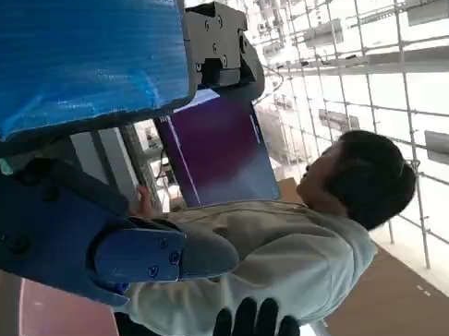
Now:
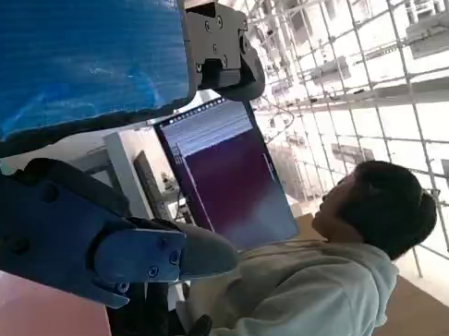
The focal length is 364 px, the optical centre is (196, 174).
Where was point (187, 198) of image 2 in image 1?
[170, 156]
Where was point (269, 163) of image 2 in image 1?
[255, 127]
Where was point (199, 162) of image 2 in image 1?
[184, 120]
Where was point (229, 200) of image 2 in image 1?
[213, 162]
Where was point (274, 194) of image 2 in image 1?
[259, 158]
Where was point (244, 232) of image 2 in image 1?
[226, 194]
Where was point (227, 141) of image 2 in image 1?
[215, 101]
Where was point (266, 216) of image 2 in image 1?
[249, 179]
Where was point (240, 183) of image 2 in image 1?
[225, 144]
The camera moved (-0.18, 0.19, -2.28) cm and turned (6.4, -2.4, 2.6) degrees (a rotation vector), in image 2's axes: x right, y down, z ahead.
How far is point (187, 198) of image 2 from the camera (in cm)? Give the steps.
Match in image 1: (170, 156)
Lens distortion: small
With the camera's turn undone = (170, 156) rotated by (-6.4, 2.4, -2.6) degrees = (185, 198)
Disparity in x = 185 − 187 = -2 px, too small to triangulate
Estimated depth ≈ 130.5 cm
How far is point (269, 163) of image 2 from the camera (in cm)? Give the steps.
Match in image 1: (255, 127)
Lens distortion: small
With the camera's turn undone = (255, 127) rotated by (-6.4, 2.4, -2.6) degrees = (269, 165)
Disparity in y = 165 − 163 = 2 px, too small to triangulate
Estimated depth ≈ 130.4 cm
